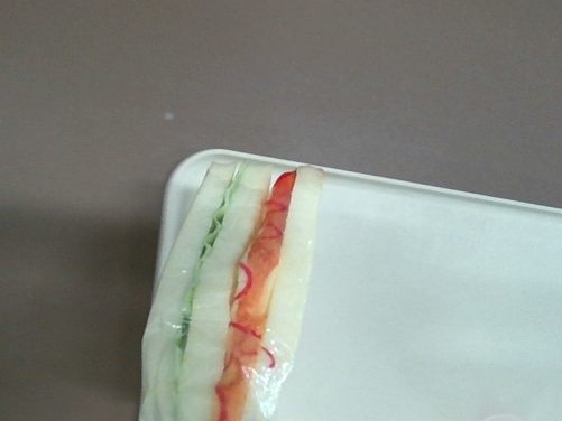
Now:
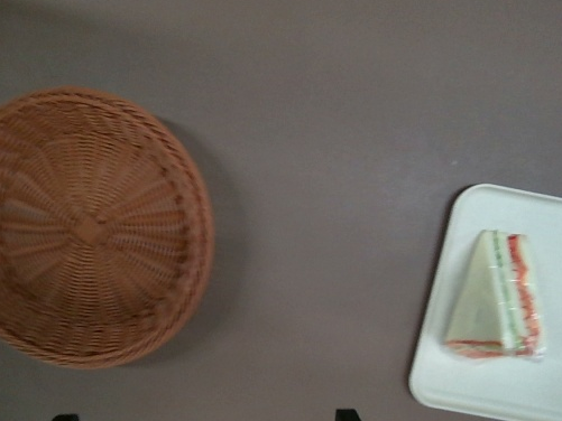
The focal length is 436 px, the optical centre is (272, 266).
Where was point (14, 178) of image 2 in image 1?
out of view
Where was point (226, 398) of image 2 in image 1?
out of view
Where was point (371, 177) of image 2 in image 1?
[26, 148]
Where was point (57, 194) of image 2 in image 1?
out of view
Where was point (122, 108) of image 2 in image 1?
out of view
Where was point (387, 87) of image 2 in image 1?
out of view
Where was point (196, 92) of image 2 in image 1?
out of view
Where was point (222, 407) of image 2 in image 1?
out of view
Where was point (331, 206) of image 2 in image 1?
out of view
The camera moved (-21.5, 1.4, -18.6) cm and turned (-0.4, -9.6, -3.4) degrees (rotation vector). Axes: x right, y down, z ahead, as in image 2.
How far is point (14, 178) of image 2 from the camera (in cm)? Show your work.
Match in image 1: out of view, so can't triangulate
Depth by eye ~ 48.2 cm
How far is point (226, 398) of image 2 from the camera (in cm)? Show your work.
Match in image 1: out of view, so can't triangulate
Depth by eye ~ 52.9 cm
